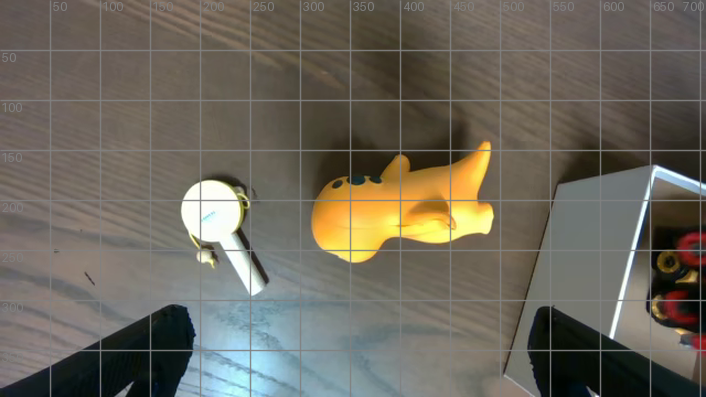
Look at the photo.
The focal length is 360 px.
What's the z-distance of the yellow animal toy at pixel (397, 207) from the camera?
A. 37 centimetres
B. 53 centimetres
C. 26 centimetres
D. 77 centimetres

C.

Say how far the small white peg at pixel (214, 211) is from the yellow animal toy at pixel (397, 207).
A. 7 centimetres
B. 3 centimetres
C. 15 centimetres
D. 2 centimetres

C.

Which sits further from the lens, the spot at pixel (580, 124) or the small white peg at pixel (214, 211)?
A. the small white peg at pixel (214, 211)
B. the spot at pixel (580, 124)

B.

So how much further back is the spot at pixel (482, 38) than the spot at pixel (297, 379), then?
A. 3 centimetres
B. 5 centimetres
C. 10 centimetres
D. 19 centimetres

B.

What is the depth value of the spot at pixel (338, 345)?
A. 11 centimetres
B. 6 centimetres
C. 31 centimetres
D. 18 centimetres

C.

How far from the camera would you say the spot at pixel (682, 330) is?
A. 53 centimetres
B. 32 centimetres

B.

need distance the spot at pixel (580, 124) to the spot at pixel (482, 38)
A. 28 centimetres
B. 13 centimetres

B.

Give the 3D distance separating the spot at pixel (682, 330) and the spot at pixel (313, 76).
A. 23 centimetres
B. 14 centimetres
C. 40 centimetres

C.

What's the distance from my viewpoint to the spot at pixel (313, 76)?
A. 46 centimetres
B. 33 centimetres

B.

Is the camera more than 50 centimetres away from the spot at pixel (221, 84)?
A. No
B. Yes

A.

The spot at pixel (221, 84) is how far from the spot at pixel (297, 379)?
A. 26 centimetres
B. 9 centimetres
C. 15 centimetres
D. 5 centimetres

A.

